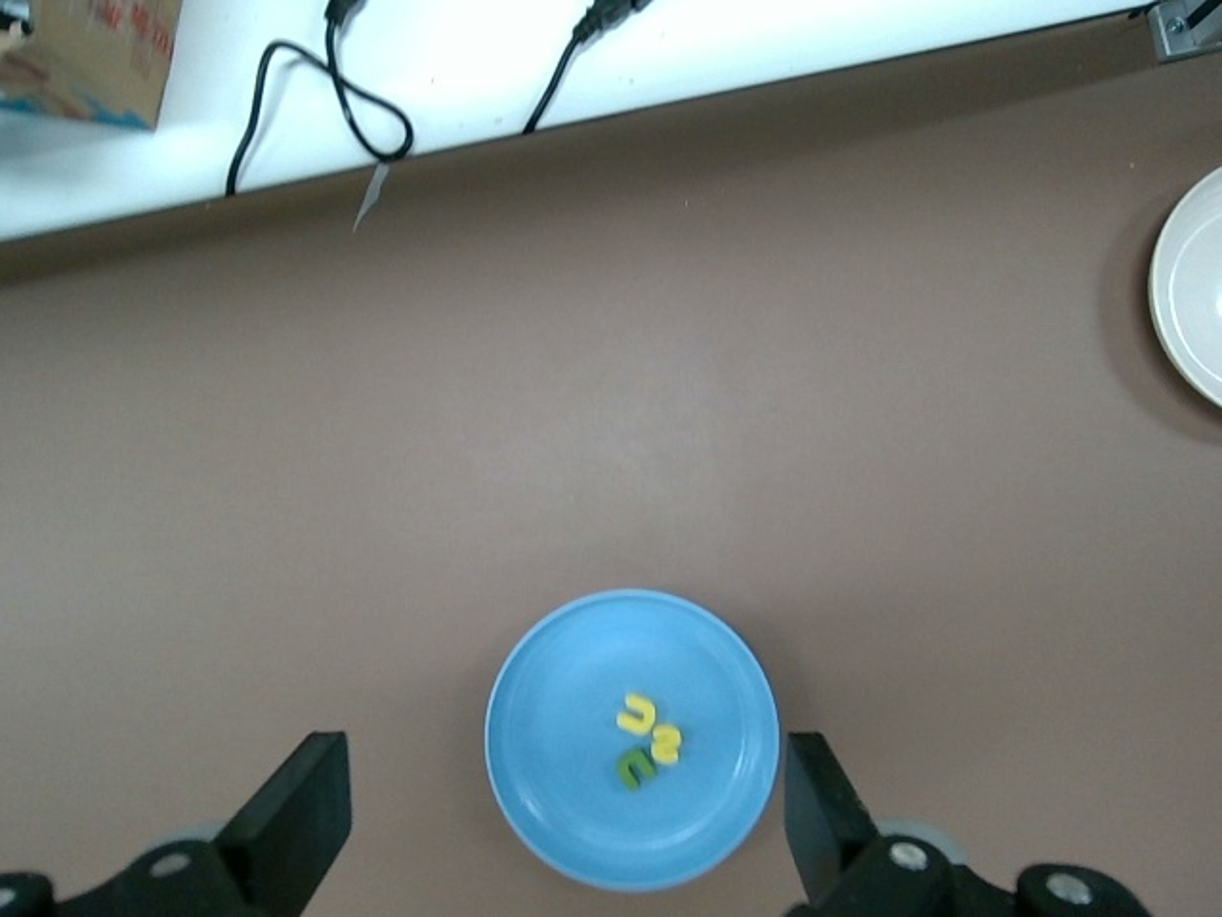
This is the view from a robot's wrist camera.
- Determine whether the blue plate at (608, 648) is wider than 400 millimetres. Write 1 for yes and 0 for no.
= 0
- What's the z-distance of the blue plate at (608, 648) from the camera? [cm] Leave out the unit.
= 51.7
